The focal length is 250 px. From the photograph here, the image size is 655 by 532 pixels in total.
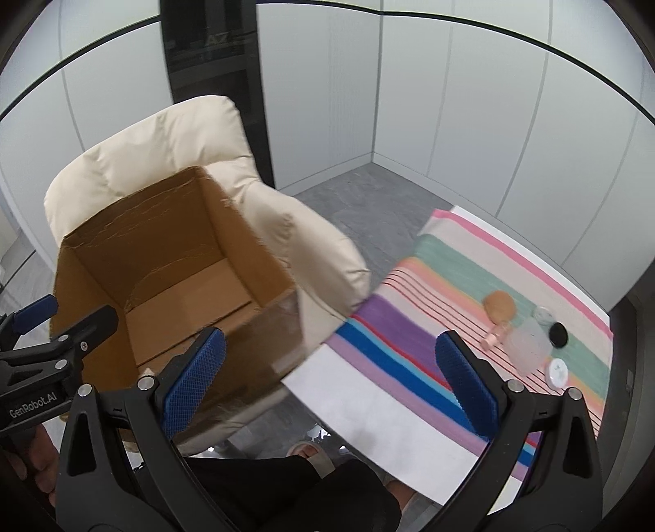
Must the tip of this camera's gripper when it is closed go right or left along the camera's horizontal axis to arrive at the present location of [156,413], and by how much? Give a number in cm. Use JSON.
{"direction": "left", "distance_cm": 5.3}

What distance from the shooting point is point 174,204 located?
360mm

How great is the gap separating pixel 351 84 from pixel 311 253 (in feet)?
3.880

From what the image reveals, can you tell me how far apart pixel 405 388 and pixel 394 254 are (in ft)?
2.715

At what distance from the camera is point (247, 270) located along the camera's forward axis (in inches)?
14.06

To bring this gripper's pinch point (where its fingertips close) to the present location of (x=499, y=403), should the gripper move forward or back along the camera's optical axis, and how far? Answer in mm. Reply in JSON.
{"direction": "back", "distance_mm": 74}

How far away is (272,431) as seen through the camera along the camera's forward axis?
1.992 ft

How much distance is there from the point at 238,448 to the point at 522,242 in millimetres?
1532

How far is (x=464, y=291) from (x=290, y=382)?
319 mm

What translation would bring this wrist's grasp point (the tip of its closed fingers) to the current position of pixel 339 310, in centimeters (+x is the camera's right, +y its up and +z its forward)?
(1.8, -5.2, 28.5)

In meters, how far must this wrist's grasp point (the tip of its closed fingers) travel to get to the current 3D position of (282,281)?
0.103

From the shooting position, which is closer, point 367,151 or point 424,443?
point 424,443

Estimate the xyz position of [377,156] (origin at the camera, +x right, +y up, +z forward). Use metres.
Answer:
(0.328, 0.680, 1.578)

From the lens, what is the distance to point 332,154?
136.8 centimetres

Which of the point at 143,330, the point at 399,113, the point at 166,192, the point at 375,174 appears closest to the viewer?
the point at 166,192

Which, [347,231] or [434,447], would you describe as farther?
[347,231]

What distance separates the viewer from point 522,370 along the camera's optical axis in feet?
0.936

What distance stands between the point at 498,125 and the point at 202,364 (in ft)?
4.324

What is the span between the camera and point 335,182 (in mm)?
1452

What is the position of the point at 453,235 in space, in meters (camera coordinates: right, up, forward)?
(0.264, 0.046, 0.486)

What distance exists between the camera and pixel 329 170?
143.5 centimetres

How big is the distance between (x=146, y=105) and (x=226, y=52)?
35.2 cm

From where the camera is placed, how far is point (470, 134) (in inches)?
39.40

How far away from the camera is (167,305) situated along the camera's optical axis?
412mm

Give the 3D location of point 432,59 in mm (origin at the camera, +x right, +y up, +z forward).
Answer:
(524, 992, 891)

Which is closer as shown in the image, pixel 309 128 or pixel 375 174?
pixel 309 128

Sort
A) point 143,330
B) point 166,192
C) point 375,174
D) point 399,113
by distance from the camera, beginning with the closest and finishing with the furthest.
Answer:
1. point 166,192
2. point 143,330
3. point 399,113
4. point 375,174
